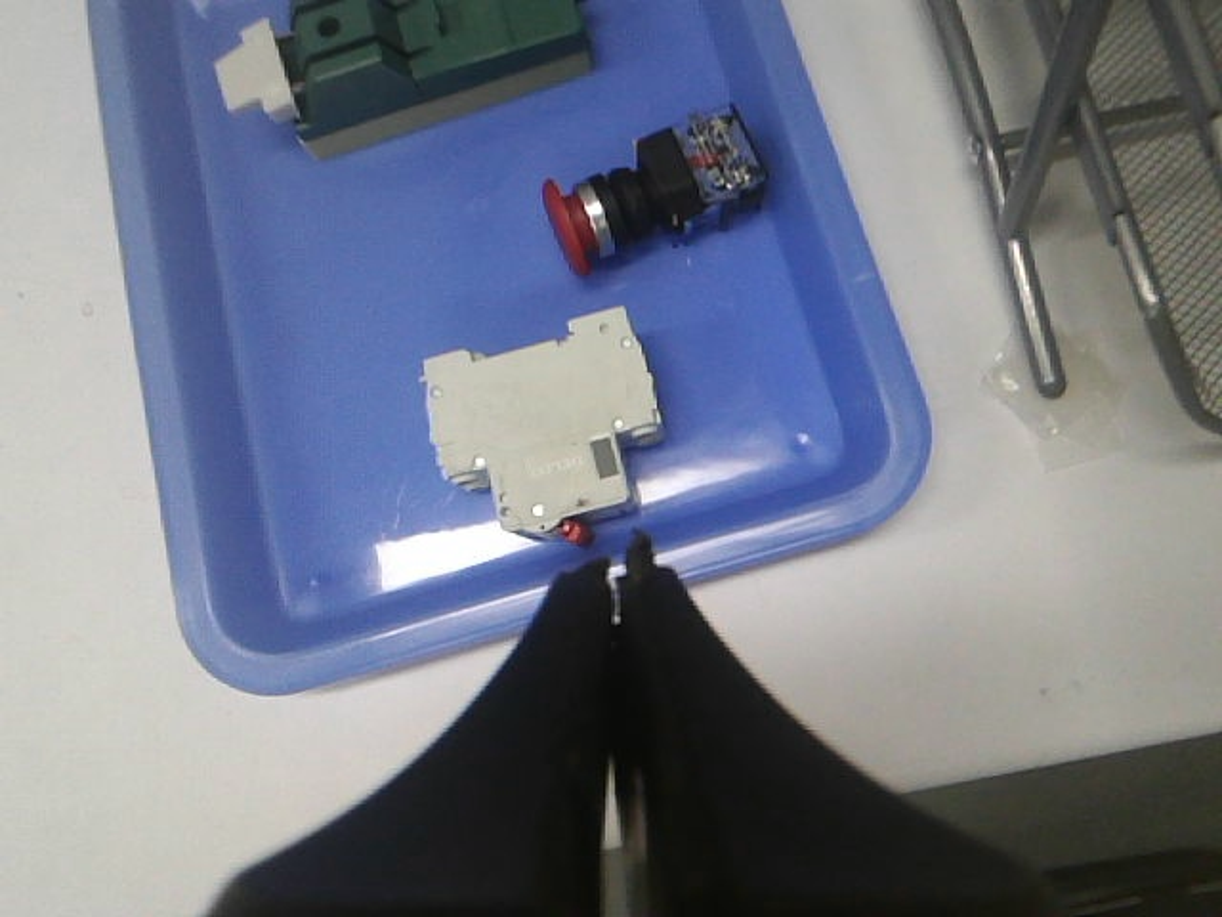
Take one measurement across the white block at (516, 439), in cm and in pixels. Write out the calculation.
Real span: about 7.7 cm
Edges: (438, 461), (657, 400)
Span in pixels = sqrt((657 - 438)^2 + (461 - 400)^2) = 227 px
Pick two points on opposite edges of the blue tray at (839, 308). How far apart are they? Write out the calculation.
Real span: about 26.5 cm
Edges: (139, 354), (867, 241)
Span in pixels = sqrt((867 - 139)^2 + (354 - 241)^2) = 737 px
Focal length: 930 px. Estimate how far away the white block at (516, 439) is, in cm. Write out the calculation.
Distance = focal length * real span / span in pixels = 930 * 7.7 / 227 = 31.5 cm
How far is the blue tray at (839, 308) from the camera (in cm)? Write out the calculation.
Distance = focal length * real span / span in pixels = 930 * 26.5 / 737 = 33.4 cm
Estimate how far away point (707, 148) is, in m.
0.337
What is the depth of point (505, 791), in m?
0.070
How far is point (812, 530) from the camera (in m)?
0.309
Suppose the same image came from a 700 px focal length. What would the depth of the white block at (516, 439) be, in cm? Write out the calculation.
Distance = focal length * real span / span in pixels = 700 * 7.7 / 227 = 23.7 cm
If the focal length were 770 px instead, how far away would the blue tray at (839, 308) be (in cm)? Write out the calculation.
Distance = focal length * real span / span in pixels = 770 * 26.5 / 737 = 27.7 cm
